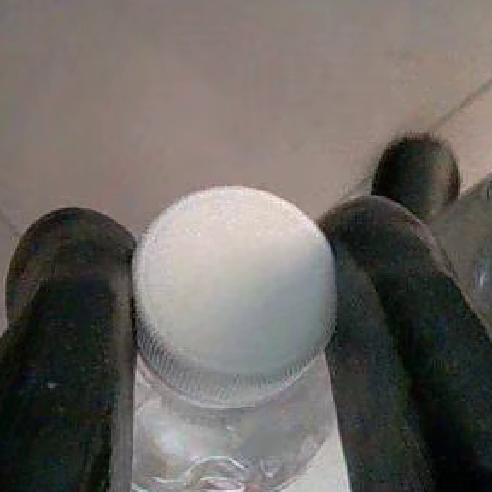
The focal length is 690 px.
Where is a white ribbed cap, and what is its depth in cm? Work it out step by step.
Position in the image: (234, 274)
Edges: (234, 187), (234, 405)
Size in the image = 405 − 187 = 218 px
Actual size ≈ 3.0 cm
Distance = focal length × actual size ÷ size in the image = 690 × 3.0 ÷ 218 = 9.5 cm
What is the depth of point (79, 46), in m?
0.619
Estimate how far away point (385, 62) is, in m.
0.572
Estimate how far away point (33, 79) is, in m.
0.633
